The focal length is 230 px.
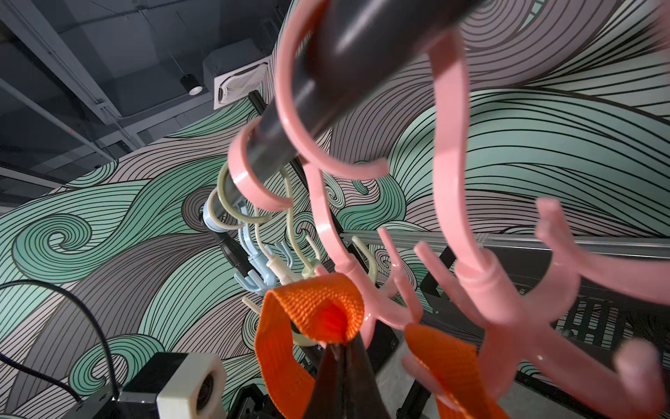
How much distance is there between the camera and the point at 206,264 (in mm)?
697

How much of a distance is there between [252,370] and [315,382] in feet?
2.79

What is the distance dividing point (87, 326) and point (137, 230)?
0.23m

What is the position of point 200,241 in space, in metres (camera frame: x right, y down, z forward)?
(-0.416, 0.094, 0.693)

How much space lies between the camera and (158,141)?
65.5 cm

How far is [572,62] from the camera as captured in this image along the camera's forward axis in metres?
0.25

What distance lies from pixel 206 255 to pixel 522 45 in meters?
0.81

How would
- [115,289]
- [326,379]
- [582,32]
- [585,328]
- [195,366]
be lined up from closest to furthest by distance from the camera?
[326,379], [195,366], [582,32], [585,328], [115,289]

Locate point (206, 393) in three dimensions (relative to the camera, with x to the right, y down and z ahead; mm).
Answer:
(-90, 115, 156)

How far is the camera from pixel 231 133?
75.1cm

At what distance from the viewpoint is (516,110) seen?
1.006ft

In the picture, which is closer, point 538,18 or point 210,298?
point 538,18

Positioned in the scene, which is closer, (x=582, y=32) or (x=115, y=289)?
(x=582, y=32)

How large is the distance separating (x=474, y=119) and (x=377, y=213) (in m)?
0.36

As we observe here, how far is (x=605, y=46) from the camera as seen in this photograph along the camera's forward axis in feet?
0.74

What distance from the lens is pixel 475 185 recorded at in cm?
40.7

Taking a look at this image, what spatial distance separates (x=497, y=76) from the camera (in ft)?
0.99

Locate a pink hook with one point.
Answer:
[323,213]
